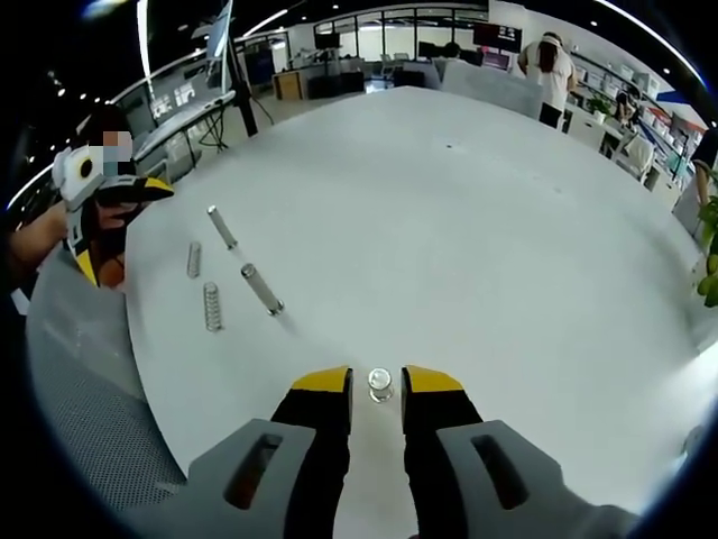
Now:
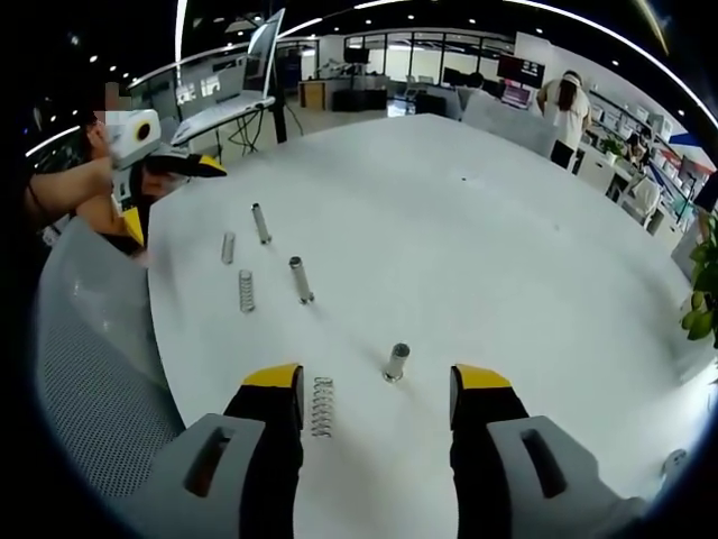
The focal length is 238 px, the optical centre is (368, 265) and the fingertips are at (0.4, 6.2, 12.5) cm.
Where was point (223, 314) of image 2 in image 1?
[192, 336]
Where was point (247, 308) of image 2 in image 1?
[214, 326]
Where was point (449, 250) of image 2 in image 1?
[439, 229]
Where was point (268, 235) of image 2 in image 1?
[233, 239]
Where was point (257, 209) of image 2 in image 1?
[215, 214]
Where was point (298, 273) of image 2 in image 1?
[255, 282]
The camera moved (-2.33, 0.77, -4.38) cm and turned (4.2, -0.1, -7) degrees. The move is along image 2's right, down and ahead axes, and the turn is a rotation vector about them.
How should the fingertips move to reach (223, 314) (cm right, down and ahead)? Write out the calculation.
In image 1: (192, 336)
Lens distortion: too large to triangulate
Estimated depth ≈ 22.4 cm
Right of the camera ≈ -16.0 cm
Down from the camera ≈ 5.4 cm
From the fingertips = (right, down, depth) - fingertips = (-16.0, 5.4, 22.4) - (0.4, 6.2, 12.5) = (-16.4, -0.8, 9.9) cm
Is that point where the fingertips would close? no
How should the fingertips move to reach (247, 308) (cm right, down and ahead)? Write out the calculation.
In image 1: (214, 326)
Lens distortion: too large to triangulate
Estimated depth ≈ 23.0 cm
Right of the camera ≈ -13.0 cm
Down from the camera ≈ 4.6 cm
From the fingertips = (right, down, depth) - fingertips = (-13.0, 4.6, 23.0) - (0.4, 6.2, 12.5) = (-13.4, -1.6, 10.5) cm
Is that point where the fingertips would close? no
